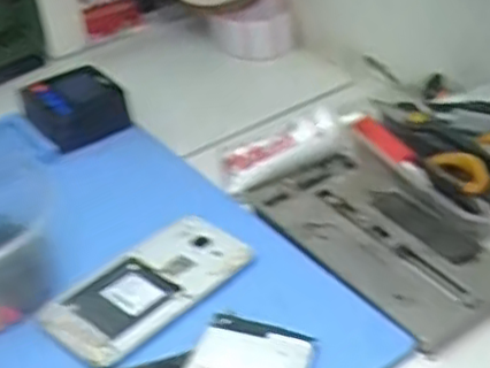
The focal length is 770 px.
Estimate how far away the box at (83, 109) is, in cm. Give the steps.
Edge pixels: (31, 123), (122, 89)
True span ~ 7.8 cm
Span in pixels = sqrt((122 - 31)**2 + (123 - 89)**2) = 97 px
Distance = focal length * true span / span in pixels = 770 * 7.8 / 97 = 61.9 cm
